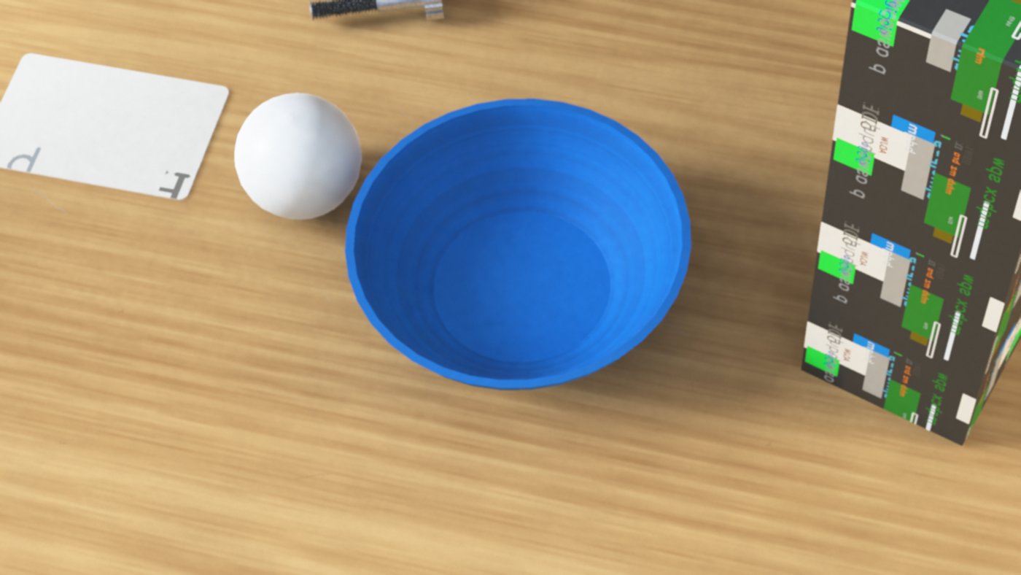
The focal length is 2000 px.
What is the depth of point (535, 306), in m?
0.71
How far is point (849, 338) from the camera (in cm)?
65.9
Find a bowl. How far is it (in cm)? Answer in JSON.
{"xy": [518, 244], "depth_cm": 72.3}
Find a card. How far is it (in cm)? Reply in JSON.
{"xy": [107, 125], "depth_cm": 76.6}
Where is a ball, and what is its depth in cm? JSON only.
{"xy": [298, 156], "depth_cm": 70.3}
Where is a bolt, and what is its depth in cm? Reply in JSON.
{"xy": [373, 5], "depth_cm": 77.8}
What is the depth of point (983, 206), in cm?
56.5
